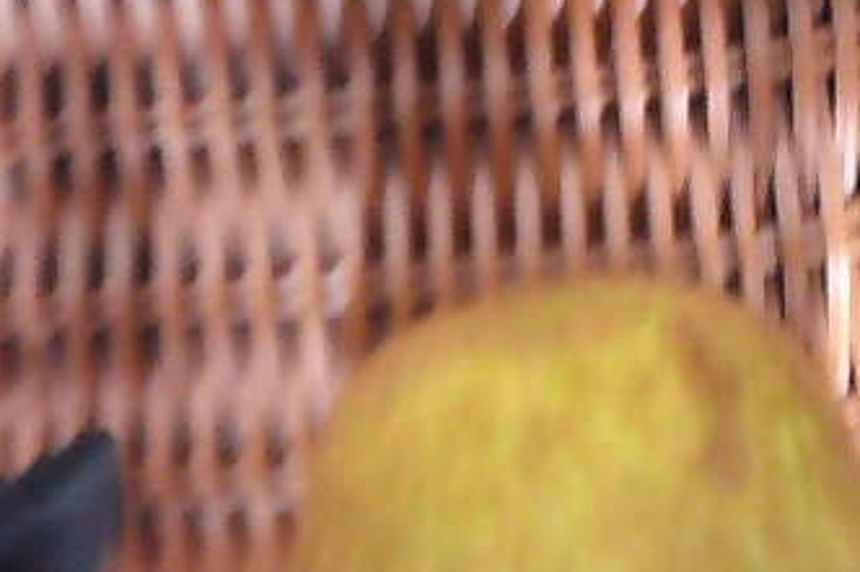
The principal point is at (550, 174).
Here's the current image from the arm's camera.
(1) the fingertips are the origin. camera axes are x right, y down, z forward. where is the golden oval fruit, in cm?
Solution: (0.2, 0.0, -2.8)
